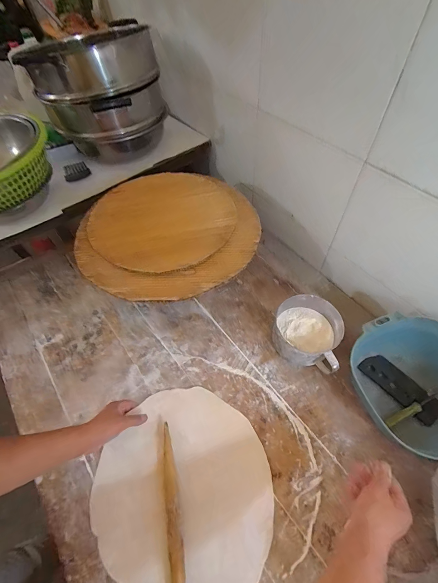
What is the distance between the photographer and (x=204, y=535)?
1.574ft

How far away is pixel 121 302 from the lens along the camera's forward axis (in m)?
0.73

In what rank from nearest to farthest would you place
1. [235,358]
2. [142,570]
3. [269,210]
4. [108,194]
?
[142,570], [235,358], [108,194], [269,210]

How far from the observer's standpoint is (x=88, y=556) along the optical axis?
461 millimetres

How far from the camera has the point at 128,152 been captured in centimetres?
88.7

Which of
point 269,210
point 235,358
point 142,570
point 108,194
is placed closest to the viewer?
point 142,570

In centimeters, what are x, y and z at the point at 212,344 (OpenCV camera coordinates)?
(-1.6, 12.9, 65.8)

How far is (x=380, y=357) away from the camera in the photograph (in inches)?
24.96

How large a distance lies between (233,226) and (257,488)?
0.56 meters

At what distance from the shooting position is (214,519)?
492 mm

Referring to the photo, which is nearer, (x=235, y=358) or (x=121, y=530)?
(x=121, y=530)

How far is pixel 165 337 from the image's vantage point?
2.247ft

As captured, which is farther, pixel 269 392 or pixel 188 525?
pixel 269 392

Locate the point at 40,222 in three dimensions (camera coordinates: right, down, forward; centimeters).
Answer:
(-50.5, -19.5, 77.7)

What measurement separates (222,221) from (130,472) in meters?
0.58

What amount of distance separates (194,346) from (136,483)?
0.29m

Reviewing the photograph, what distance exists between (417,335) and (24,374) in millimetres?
886

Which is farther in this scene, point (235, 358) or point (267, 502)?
point (235, 358)

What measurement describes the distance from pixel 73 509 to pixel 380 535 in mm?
504

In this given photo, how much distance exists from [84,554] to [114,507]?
0.07 meters

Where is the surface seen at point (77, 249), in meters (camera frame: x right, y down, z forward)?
(-0.336, -0.100, 0.650)

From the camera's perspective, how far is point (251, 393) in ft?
1.96

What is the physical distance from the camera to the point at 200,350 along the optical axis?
65.3 centimetres
